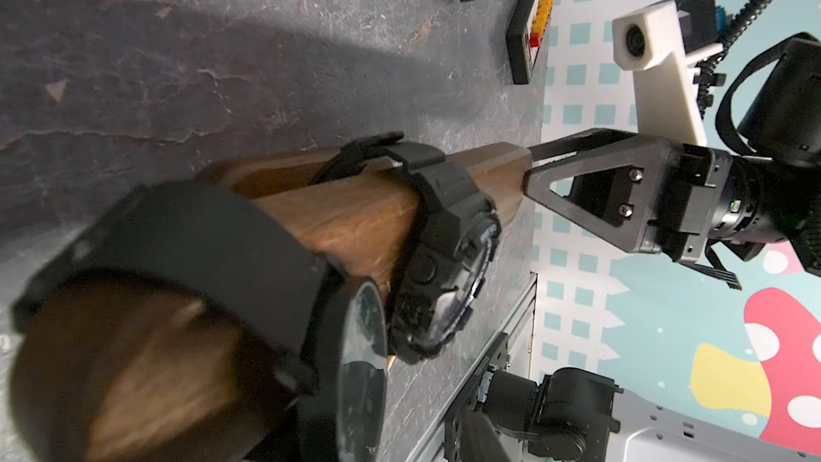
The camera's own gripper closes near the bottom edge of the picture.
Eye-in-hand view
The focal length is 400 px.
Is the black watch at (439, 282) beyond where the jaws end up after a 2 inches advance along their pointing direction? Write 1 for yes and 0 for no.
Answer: 0
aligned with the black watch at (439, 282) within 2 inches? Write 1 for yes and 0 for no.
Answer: 1
